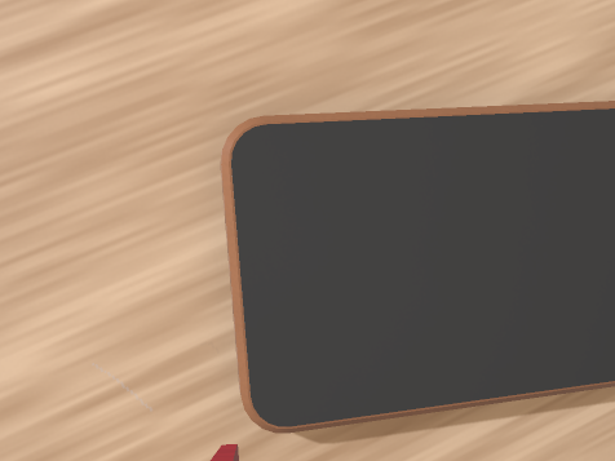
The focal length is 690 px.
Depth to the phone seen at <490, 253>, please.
15.6 cm
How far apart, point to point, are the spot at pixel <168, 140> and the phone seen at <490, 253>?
7.6 cm
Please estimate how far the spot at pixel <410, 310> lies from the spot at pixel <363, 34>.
6.4 cm
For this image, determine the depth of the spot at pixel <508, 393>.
15.8 cm
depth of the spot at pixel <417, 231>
15.3 cm
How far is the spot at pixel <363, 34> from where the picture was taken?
15.8 cm
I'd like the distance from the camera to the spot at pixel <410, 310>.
15.4 cm
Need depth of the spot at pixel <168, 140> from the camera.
15.2 cm
